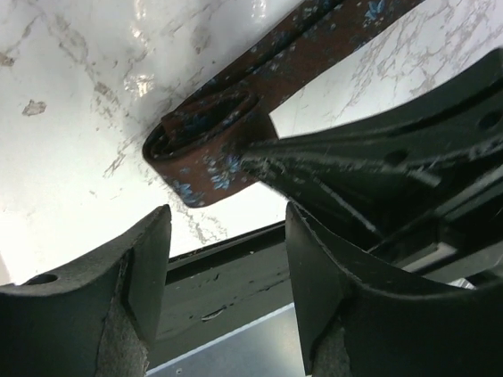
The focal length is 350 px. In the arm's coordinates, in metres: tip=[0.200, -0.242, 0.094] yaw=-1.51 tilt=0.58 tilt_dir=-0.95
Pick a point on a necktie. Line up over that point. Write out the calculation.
Necktie: pixel (193, 150)
Going straight down, the gripper lands at: (184, 161)
Gap right in the picture ≈ 0.005 m
Gap up in the picture ≈ 0.006 m
Picture right, in the arm's axes = (cos(yaw), sin(yaw)) = (cos(-1.51), sin(-1.51)) = (0.061, -0.998)
Picture up, in the arm's axes = (-sin(yaw), cos(yaw)) = (0.998, 0.061)
Move = gap right × picture right + gap up × picture up = 0.005 × (0.061, -0.998) + 0.006 × (0.998, 0.061) = (0.006, -0.005) m
Target = tip + move = (0.200, -0.242) + (0.006, -0.005) = (0.206, -0.247) m
Distance to move = √(0.006² + (-0.005)²) = 0.008 m
Already lined up (within 0.02 m)? 0.008 < 0.02, so yes
